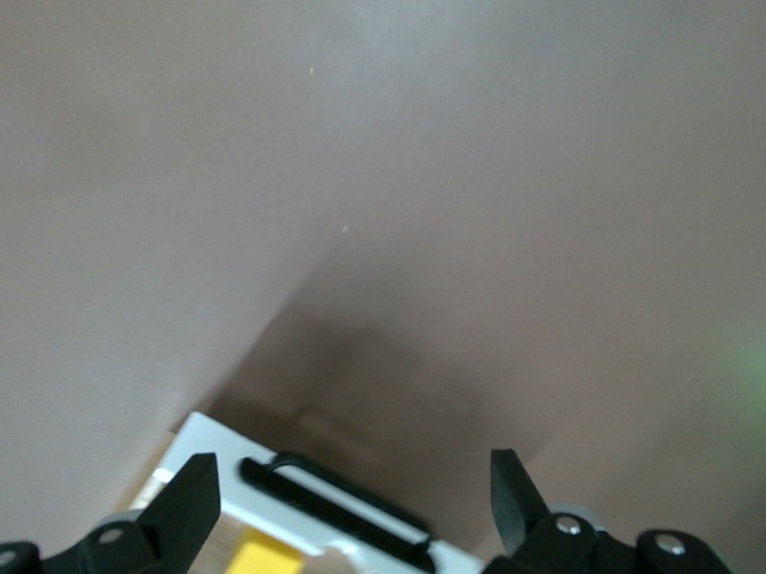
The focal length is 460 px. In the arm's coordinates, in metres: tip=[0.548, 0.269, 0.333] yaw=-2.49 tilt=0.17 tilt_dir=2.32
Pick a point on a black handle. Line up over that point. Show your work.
Black handle: at (340, 508)
Spot straight below the gripper: (366, 254)
Gap right in the image ≈ -0.025 m
Gap up in the image ≈ -0.187 m
Image right, in the arm's axes = (cos(yaw), sin(yaw)) = (cos(-2.49), sin(-2.49)) = (-0.795, -0.606)
Image up, in the arm's axes = (-sin(yaw), cos(yaw)) = (0.606, -0.795)
Move = gap right * image right + gap up * image up = -0.025 * (-0.795, -0.606) + (-0.187) * (0.606, -0.795) = (-0.093, 0.164) m
Target = tip + move = (0.548, 0.269) + (-0.093, 0.164) = (0.455, 0.433) m
Length of the move = sqrt((-0.093)^2 + 0.164^2) = 0.189 m
Lined up to begin with (within 0.02 m)? 0.189 >= 0.02, so no
